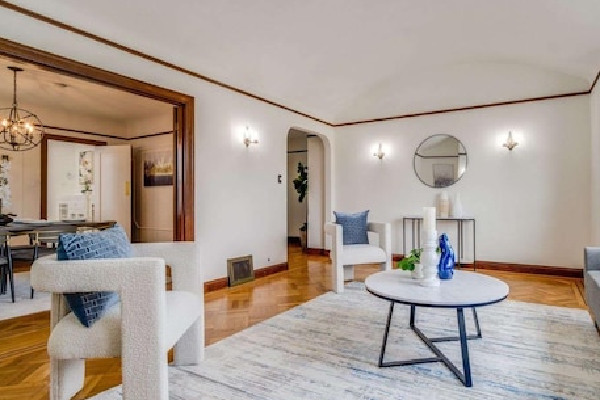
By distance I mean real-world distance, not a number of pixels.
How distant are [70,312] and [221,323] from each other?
1243mm

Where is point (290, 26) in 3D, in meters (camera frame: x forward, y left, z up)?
(3.55, 0.06, 1.71)

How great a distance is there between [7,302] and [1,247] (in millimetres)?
609

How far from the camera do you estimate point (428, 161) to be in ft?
16.8

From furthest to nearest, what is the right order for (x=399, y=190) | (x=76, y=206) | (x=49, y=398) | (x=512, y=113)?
1. (x=76, y=206)
2. (x=399, y=190)
3. (x=512, y=113)
4. (x=49, y=398)

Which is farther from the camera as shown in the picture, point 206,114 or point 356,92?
point 356,92

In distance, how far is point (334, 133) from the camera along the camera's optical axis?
6157 mm

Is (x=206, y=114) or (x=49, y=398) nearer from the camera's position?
(x=49, y=398)

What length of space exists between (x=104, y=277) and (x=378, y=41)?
11.9 ft

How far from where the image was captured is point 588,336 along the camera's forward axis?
7.21 ft

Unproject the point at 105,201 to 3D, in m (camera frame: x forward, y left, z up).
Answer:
(6.45, 3.21, -0.03)

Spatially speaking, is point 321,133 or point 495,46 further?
point 321,133

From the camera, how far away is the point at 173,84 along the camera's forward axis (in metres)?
3.82

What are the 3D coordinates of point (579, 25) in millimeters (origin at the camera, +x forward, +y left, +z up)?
(3005, -2638, 1649)

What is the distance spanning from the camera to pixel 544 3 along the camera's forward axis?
287 cm

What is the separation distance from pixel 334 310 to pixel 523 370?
5.23 feet

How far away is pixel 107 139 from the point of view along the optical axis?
22.9 ft

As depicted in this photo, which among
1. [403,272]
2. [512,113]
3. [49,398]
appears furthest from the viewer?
[512,113]

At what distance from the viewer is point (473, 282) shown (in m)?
2.15

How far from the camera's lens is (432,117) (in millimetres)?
5107

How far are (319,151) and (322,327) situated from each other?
13.8ft

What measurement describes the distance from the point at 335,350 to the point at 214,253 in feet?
7.42

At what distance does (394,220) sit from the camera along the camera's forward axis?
17.9 feet
